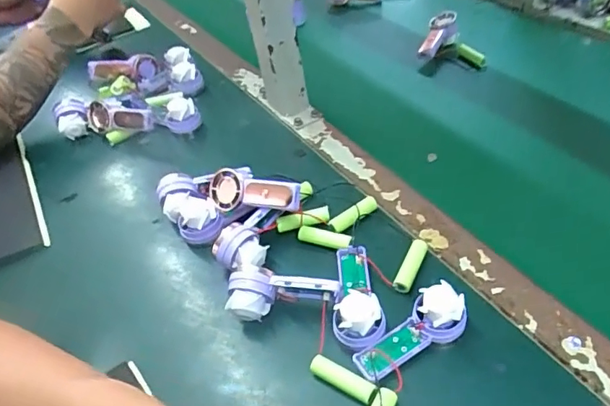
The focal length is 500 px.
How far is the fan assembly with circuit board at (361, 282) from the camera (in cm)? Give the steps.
Opposite edges: (337, 250), (366, 348)
Physical span ≈ 8.0 cm
Apparent span = √((366 - 337)² + (348 - 250)²) = 102 px
Distance from the camera = focal length · physical span / apparent span = 500 · 8.0 / 102 = 39.2 cm
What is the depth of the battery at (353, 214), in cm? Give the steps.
Opposite edges: (331, 229), (375, 199)
Physical span ≈ 4.9 cm
Apparent span = √((375 - 331)² + (229 - 199)²) = 53 px
Distance from the camera = focal length · physical span / apparent span = 500 · 4.9 / 53 = 46.2 cm
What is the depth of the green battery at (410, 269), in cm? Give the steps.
Opposite edges: (422, 240), (398, 292)
Physical span ≈ 4.8 cm
Apparent span = √((422 - 398)² + (292 - 240)²) = 57 px
Distance from the camera = focal length · physical span / apparent span = 500 · 4.8 / 57 = 42.1 cm
